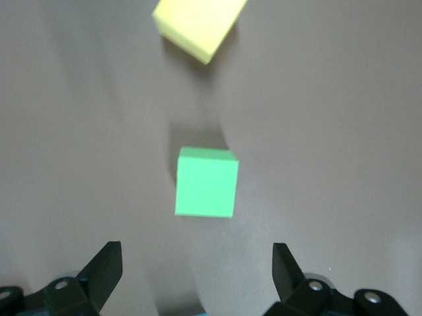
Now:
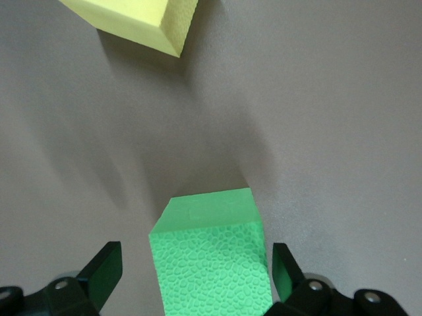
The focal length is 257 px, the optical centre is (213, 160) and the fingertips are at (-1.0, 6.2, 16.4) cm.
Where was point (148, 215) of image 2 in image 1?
[163, 154]
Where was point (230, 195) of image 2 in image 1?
[218, 151]
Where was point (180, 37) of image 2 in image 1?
[212, 55]
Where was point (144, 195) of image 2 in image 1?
[164, 141]
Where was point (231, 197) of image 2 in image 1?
[219, 152]
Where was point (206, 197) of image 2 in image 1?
[205, 148]
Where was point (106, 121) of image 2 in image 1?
[151, 91]
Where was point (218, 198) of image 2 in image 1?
[212, 151]
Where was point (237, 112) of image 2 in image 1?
[233, 105]
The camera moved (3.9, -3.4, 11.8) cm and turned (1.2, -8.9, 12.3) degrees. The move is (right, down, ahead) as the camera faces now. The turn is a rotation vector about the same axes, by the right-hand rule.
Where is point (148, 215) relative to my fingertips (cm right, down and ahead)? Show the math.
Match in image 1: (163, 154)
Lens distortion: small
Without the rotation = (163, 154) rotated by (-1.2, 8.9, -12.3) degrees = (204, 166)
Parallax in x = 204 - 148 = 56 px
Pixels from centre = 204 - 213 = -9 px
Depth = (focal length × move right - pixels from centre × move ahead) / parallax = (257 × 3.9 - (-9) × 11.8) / 56 = (1002.3 - (-106.2)) / 56 = 1108.5 / 56 = 19.8 cm
Right of the camera = (x - centre x) × depth / focal length = (148 - 213) × 19.8 / 257 = -5.0 cm
Down from the camera = (y - centre y) × depth / focal length = (215 - 160) × 19.8 / 257 = 4.2 cm
From the fingertips = (right, down, depth) - fingertips = (-5.0, 4.2, 19.8) - (-1.0, 6.2, 16.4) = (-4.0, -2.0, 3.4) cm
Is that point where the fingertips would close? no
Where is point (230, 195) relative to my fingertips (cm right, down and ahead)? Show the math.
Match in image 1: (218, 151)
Lens distortion: small
Without the rotation = (218, 151) rotated by (-1.2, 8.9, -12.3) degrees = (257, 151)
Parallax in y = 151 - 195 = -44 px
Pixels from centre = 151 - 160 = -9 px
Depth = (focal length × move down - pixels from centre × move ahead) / parallax = (257 × (-3.4) - (-9) × 11.8) / (-44) = (-873.8 - (-106.2)) / (-44) = -767.6 / (-44) = 17.4 cm
Right of the camera = (x - centre x) × depth / focal length = (230 - 213) × 17.4 / 257 = 1.2 cm
Down from the camera = (y - centre y) × depth / focal length = (195 - 160) × 17.4 / 257 = 2.4 cm
From the fingertips = (right, down, depth) - fingertips = (1.2, 2.4, 17.4) - (-1.0, 6.2, 16.4) = (2.2, -3.8, 1.0) cm
Is that point where the fingertips would close? no
